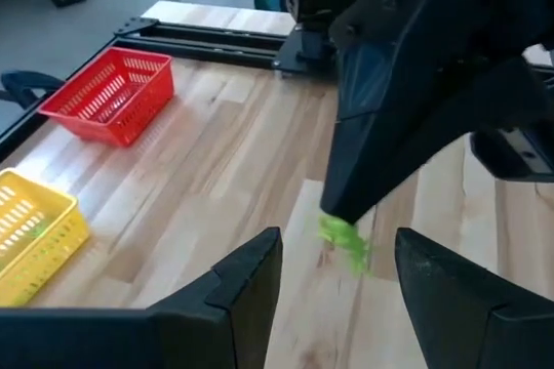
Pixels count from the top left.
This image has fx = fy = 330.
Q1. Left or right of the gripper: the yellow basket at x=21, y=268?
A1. left

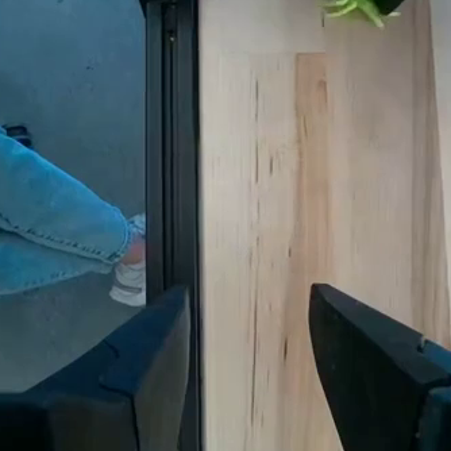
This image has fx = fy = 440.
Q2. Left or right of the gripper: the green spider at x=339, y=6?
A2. right

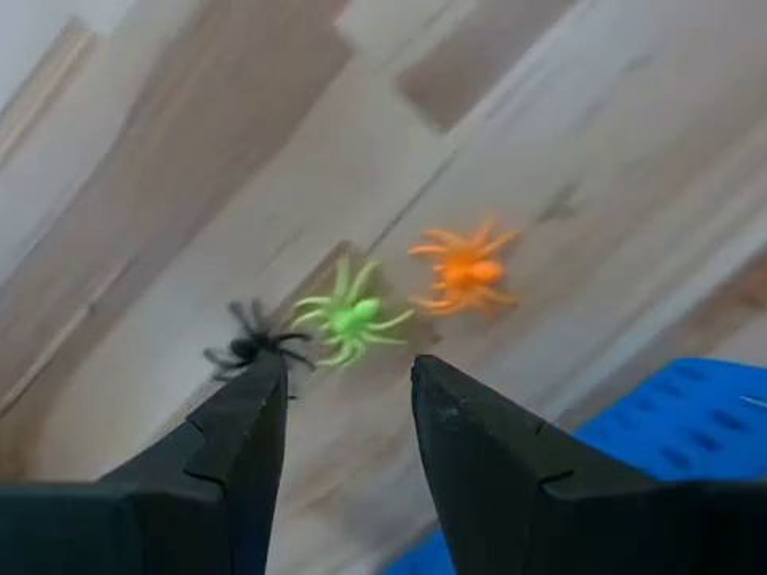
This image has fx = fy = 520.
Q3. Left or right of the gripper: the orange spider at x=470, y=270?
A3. right

